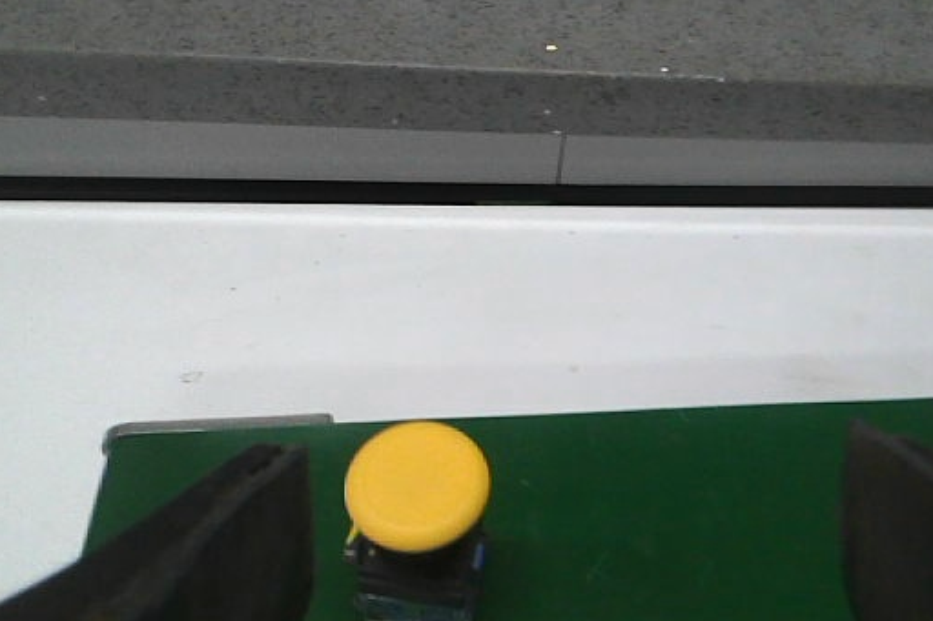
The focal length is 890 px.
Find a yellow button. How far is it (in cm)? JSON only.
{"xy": [420, 476], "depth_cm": 23.7}
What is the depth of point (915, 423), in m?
0.354
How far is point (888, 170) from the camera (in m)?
0.532
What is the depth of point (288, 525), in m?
0.099
